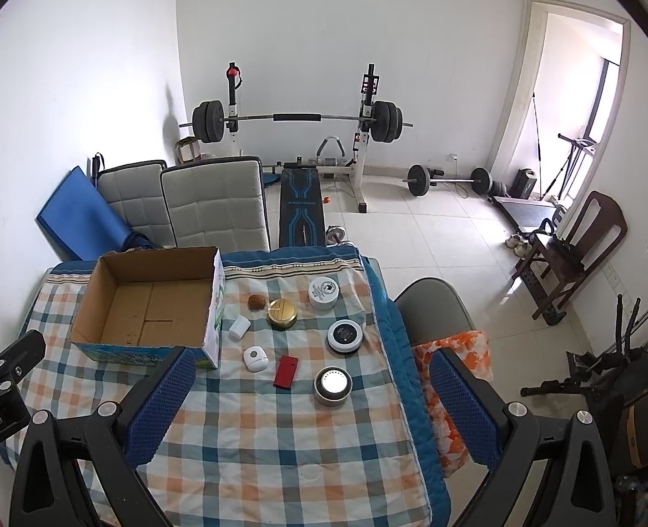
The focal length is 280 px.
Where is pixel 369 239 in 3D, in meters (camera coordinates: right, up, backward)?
(0.318, 0.172, -1.952)

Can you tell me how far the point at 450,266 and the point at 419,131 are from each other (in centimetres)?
129.6

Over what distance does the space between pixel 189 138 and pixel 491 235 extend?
103.47 inches

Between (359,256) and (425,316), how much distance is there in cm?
22.3

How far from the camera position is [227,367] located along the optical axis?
509 mm

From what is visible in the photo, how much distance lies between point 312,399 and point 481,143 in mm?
2868

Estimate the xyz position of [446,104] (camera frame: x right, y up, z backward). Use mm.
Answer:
(1105, 1409, -2028)

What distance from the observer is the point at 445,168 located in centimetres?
255.1

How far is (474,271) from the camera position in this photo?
179.0 cm

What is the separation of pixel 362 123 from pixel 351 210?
0.693 meters

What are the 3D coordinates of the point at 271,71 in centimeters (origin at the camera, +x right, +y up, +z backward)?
(-38.8, 147.6, -175.4)

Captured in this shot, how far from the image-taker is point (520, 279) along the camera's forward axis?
5.750 ft

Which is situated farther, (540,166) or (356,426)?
(540,166)

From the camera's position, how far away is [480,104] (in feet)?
6.541

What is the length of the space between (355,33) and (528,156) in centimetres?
223.7

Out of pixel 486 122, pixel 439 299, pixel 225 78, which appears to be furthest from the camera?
pixel 486 122

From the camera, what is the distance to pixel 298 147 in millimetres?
2242

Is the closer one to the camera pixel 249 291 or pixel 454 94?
pixel 249 291

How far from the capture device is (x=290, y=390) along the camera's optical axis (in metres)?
0.488

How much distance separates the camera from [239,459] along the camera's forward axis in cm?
38.2

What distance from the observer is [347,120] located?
6.890 ft

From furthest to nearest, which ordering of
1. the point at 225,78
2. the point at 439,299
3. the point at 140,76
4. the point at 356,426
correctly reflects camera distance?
1. the point at 225,78
2. the point at 140,76
3. the point at 439,299
4. the point at 356,426
